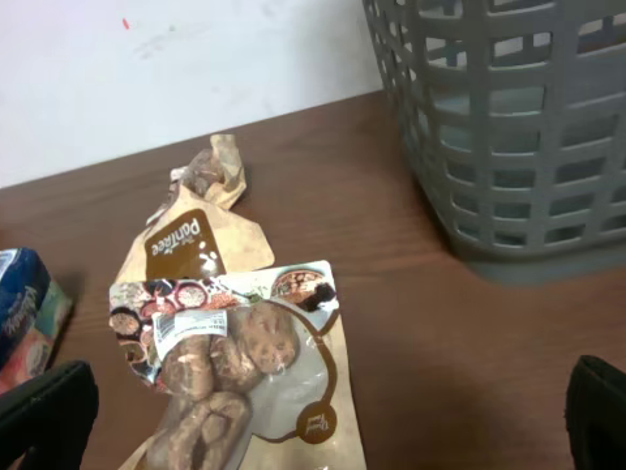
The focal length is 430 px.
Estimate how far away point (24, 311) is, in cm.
32.6
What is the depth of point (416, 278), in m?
0.319
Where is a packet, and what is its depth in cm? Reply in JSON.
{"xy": [243, 353], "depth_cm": 25.9}
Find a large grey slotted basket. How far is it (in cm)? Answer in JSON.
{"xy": [549, 92], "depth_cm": 17.4}
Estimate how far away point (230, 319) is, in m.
0.269
